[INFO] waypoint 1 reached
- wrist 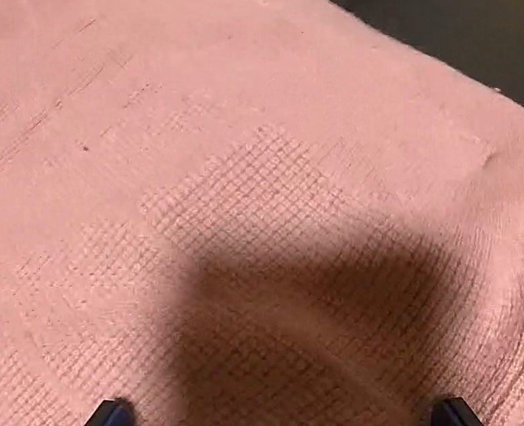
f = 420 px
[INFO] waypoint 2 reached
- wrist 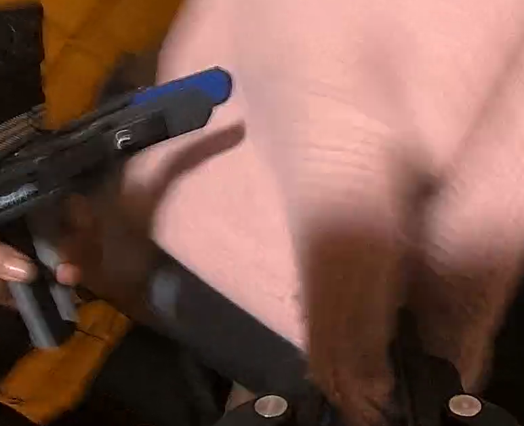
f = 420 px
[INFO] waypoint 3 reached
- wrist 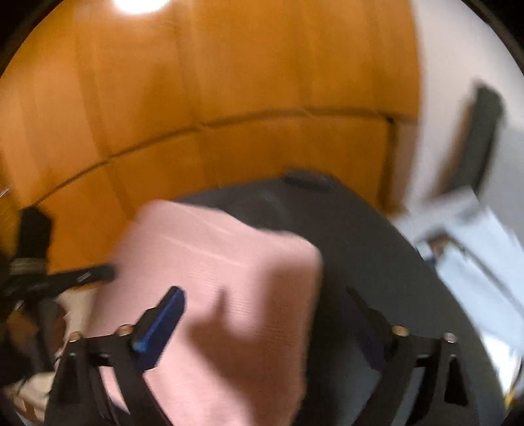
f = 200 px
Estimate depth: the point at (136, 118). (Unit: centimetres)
48.2 cm

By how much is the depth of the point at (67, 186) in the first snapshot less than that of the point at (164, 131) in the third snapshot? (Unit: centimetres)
37.0 cm

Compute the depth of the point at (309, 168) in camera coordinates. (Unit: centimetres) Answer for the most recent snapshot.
69.5 cm

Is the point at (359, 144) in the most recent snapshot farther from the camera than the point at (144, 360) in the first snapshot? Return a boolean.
true

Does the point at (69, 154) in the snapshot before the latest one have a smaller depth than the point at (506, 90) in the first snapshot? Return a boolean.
true

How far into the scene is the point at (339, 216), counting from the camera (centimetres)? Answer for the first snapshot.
13.8 cm

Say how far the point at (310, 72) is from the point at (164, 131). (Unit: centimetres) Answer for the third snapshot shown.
51.3 cm

